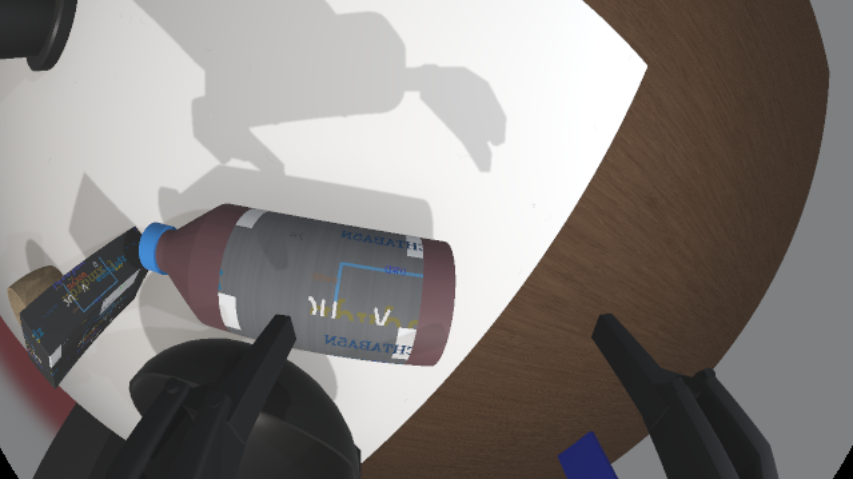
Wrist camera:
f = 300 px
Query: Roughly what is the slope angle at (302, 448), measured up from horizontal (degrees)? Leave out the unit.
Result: 58
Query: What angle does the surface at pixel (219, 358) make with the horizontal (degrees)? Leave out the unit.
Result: 73
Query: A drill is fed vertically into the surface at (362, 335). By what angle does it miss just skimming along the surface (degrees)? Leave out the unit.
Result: 86
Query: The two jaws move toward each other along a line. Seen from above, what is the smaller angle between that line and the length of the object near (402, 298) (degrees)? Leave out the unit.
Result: 12
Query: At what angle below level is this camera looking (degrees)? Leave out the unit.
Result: 64
